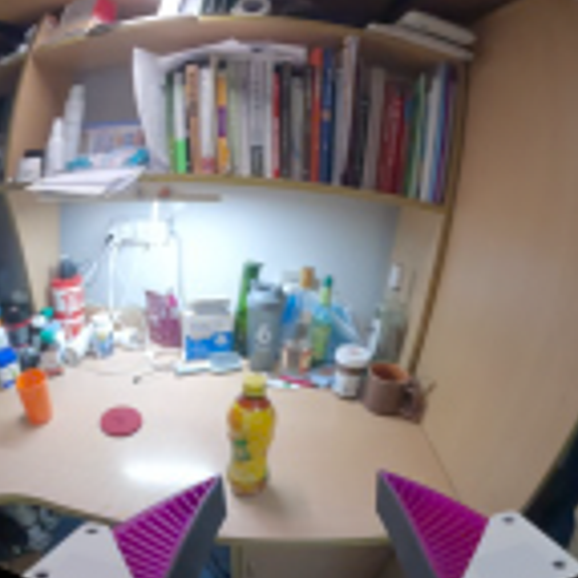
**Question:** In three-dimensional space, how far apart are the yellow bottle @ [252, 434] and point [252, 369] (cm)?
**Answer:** Roughly 43.8 cm.

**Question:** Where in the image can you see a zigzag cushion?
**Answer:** This photo doesn't show any zigzag cushion.

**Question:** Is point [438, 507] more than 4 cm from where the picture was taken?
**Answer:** yes

